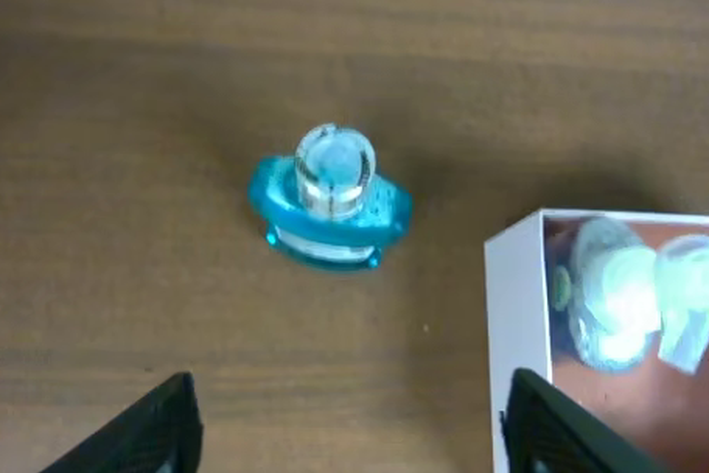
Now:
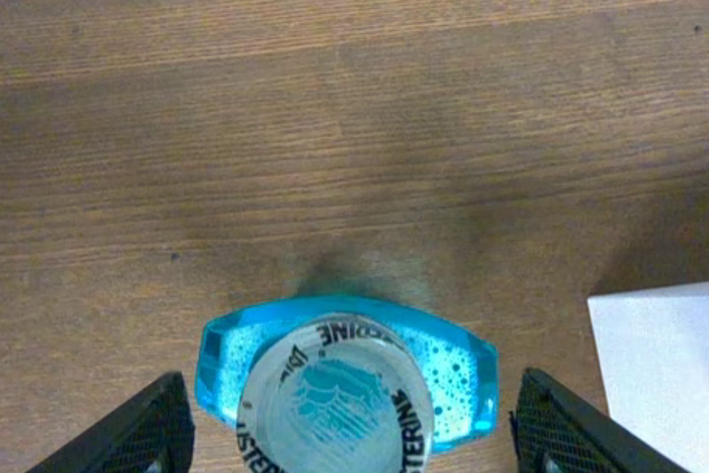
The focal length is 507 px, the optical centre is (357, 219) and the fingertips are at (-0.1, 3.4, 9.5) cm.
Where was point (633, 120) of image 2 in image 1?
[532, 137]
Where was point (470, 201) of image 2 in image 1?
[416, 169]
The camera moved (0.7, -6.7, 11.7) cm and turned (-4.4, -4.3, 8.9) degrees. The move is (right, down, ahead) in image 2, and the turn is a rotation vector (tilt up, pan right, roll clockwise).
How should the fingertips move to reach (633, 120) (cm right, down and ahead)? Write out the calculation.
Match in image 1: (532, 137)
Lens distortion: small
With the camera's turn undone = (532, 137) rotated by (4.4, 4.3, -8.9) degrees = (560, 63)
Disparity in x = 560 − 633 = -73 px
Pixels from centre = 560 − 357 = 203 px
Depth = (focal length × move right − pixels from centre × move ahead) ÷ disparity = (507 × 0.7 − 203 × 11.7) ÷ (-73) = (354.9 − 2375.1) ÷ (-73) = -2020.2 ÷ (-73) = 27.7 cm
Right of the camera ≈ 15.3 cm
Down from the camera ≈ -5.5 cm
From the fingertips = (right, down, depth) − fingertips = (15.3, -5.5, 27.7) − (-0.1, 3.4, 9.5) = (15.4, -8.9, 18.2) cm
Between the fingers? no
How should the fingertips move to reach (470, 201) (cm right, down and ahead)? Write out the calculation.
Match in image 1: (416, 169)
Lens distortion: small
With the camera's turn undone = (416, 169) rotated by (4.4, 4.3, -8.9) degrees = (444, 117)
Disparity in y = 117 − 201 = -84 px
Pixels from centre = 117 − 219 = -102 px
Depth = (focal length × move down − pixels from centre × move ahead) ÷ disparity = (507 × (-6.7) − (-102) × 11.7) ÷ (-84) = (-3396.9 − (-1193.4)) ÷ (-84) = -2203.5 ÷ (-84) = 26.2 cm
Right of the camera = (x − centre x) × depth ÷ focal length = (470 − 357) × 26.2 ÷ 507 = 5.8 cm
Down from the camera = (y − centre y) × depth ÷ focal length = (201 − 219) × 26.2 ÷ 507 = -0.9 cm
From the fingertips = (right, down, depth) − fingertips = (5.8, -0.9, 26.2) − (-0.1, 3.4, 9.5) = (5.9, -4.3, 16.7) cm
Between the fingers? no
